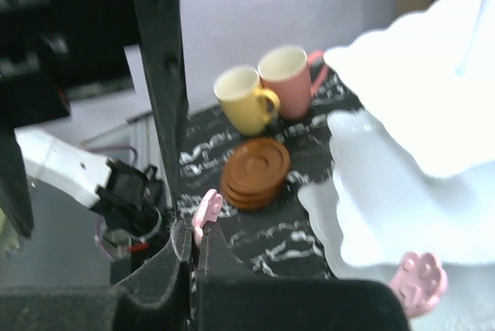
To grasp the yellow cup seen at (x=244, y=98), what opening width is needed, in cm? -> 7.9 cm
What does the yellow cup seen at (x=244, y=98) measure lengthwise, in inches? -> 4.7 in
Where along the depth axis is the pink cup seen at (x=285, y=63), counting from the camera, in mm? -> 572 mm
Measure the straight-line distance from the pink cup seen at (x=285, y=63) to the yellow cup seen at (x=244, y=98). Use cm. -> 10.4 cm
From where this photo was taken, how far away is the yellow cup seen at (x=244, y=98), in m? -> 0.541 m
